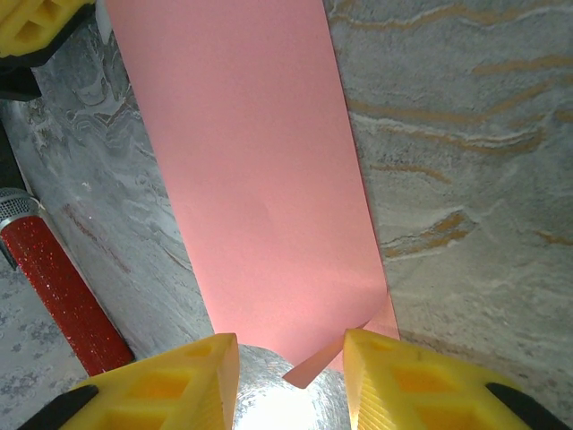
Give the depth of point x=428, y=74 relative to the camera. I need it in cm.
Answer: 6.6
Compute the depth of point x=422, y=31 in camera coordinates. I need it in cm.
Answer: 6.4
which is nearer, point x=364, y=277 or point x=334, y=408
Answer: point x=364, y=277
